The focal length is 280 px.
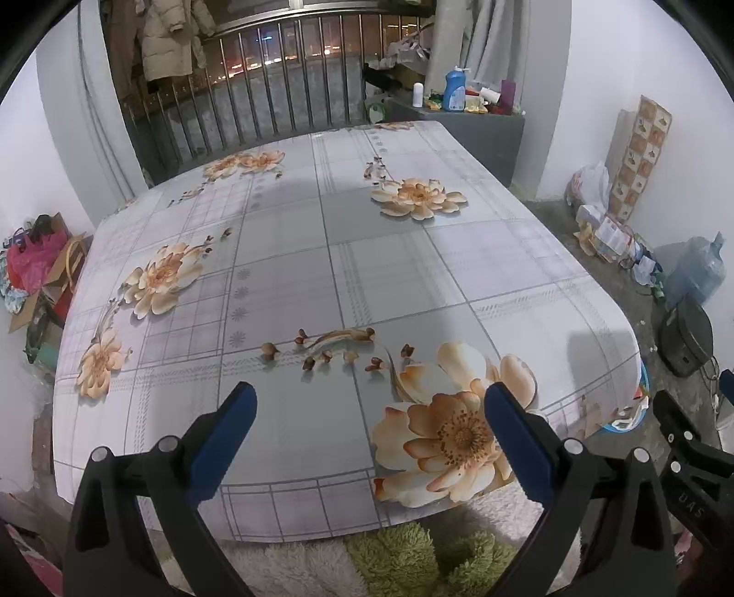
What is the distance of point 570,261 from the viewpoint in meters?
0.235

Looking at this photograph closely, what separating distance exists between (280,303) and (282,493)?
14.1 centimetres

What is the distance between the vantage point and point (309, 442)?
0.491ft

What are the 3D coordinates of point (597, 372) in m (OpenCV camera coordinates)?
(0.178, 0.049, 0.158)

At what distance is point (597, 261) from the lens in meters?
0.875

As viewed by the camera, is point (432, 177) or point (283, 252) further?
point (432, 177)

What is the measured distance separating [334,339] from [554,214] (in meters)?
1.340

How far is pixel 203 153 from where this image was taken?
1.820 m

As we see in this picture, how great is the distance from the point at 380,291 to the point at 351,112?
233.0 cm

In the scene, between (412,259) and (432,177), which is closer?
(412,259)

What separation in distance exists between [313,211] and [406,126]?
0.300m

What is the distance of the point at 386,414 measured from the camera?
6.17 inches

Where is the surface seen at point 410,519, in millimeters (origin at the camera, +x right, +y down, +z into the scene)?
(25, 118, 124)

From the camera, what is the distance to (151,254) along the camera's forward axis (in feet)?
0.907

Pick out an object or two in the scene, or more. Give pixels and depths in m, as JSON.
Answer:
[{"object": "table", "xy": [294, 257], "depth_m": 0.249}]

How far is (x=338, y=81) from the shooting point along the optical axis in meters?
1.669

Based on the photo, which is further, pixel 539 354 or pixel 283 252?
pixel 283 252

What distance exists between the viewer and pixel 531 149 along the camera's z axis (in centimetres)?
101.4
